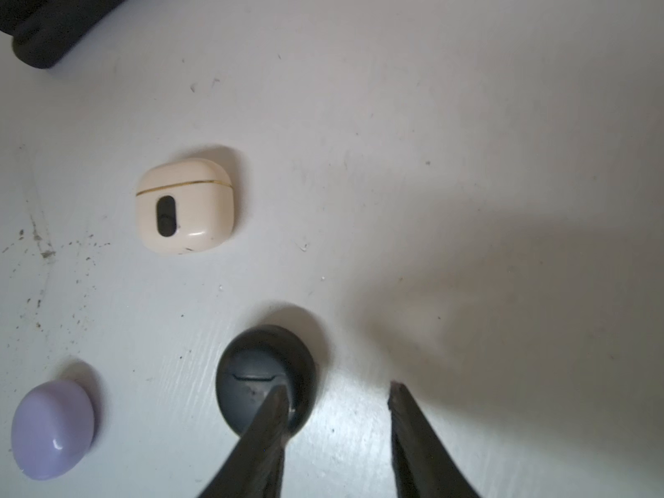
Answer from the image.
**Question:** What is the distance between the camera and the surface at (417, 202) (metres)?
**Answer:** I'd estimate 0.128 metres.

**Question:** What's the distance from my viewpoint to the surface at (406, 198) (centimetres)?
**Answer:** That's 12.9 centimetres.

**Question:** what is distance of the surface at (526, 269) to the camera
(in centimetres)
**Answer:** Estimated at 11.5 centimetres.

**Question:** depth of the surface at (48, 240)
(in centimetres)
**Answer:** 19.4 centimetres, roughly.

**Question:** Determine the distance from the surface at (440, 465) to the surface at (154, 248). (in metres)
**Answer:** approx 0.150 metres

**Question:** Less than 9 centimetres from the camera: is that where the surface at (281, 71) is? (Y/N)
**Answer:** N.

